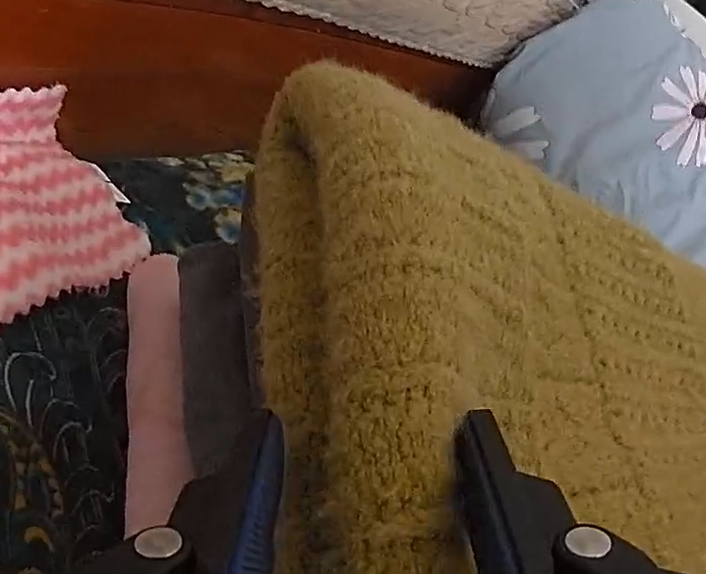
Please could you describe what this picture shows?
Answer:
A gripper's two jaws are on either side of a folded olive-yellow knitted item, with pink and grey folded fabrics, a pink-and-white wavy-striped cloth, dark patterned fabric, a reddish-brown wooden panel and a light blue floral pillow around it.
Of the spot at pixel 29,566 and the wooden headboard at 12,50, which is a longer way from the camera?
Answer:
The wooden headboard at 12,50 is the more distant one.
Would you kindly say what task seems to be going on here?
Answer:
The gripper seems to be handling a folded knitted item, perhaps to tidy or stack it with other folded fabrics.
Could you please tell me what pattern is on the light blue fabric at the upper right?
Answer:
It has white daisy-like flowers, one of which has a dark centre.
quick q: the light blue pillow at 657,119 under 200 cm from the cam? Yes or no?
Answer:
yes
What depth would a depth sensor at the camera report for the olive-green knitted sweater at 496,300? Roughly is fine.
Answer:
About 16 cm from the camera.
